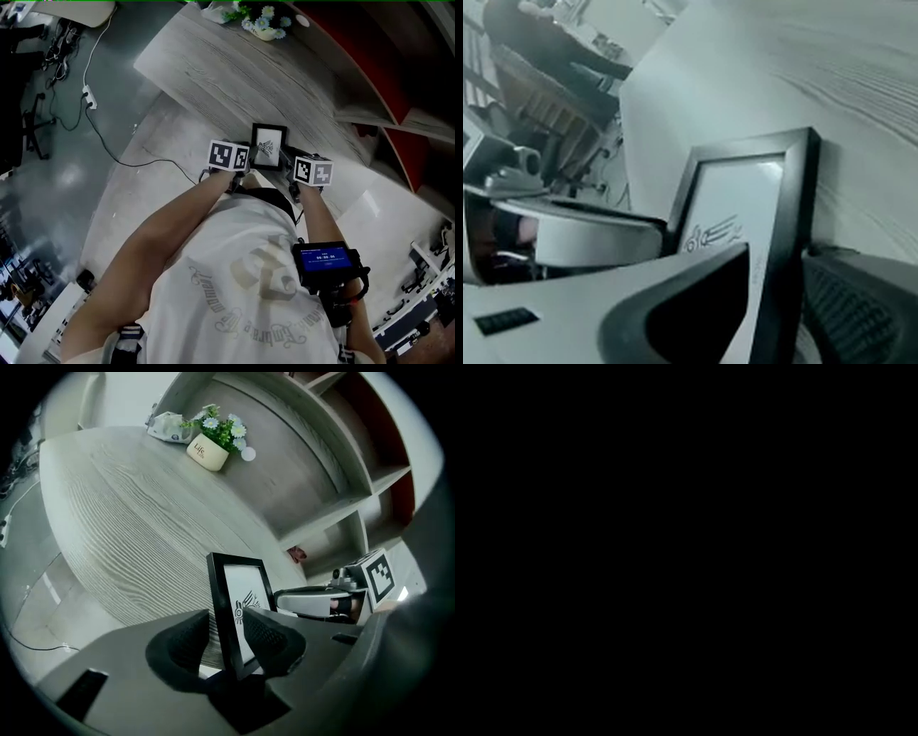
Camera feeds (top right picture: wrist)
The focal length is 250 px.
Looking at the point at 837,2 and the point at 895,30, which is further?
the point at 837,2

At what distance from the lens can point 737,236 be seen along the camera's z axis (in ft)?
0.492

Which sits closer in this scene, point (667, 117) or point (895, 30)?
point (895, 30)

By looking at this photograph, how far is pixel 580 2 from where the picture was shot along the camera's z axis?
1.190 m

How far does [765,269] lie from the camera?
0.127 metres

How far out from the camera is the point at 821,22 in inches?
6.51

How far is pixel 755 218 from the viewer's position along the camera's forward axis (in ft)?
0.470

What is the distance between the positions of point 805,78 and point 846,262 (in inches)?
5.48

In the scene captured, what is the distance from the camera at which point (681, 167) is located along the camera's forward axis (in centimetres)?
25.4

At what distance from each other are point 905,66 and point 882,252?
109 millimetres

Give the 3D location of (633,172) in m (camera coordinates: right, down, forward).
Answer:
(-0.076, -0.012, 0.346)

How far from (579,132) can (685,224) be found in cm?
302.6

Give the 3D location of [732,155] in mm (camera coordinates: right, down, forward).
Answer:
(29, -18, 175)

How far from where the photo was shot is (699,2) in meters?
0.479

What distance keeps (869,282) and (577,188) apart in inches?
113.85

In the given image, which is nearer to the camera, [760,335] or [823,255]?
[823,255]

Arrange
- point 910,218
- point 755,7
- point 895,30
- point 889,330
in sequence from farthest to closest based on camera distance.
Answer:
point 755,7 → point 895,30 → point 910,218 → point 889,330

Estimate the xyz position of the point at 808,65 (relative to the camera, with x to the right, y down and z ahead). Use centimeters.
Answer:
(8.8, -9.0, 16.2)

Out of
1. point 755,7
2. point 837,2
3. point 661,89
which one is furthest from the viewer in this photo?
point 661,89

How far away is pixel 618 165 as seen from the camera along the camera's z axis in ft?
6.936

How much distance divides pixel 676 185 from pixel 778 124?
0.120 m

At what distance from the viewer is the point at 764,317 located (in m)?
0.117

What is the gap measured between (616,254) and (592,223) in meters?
0.025
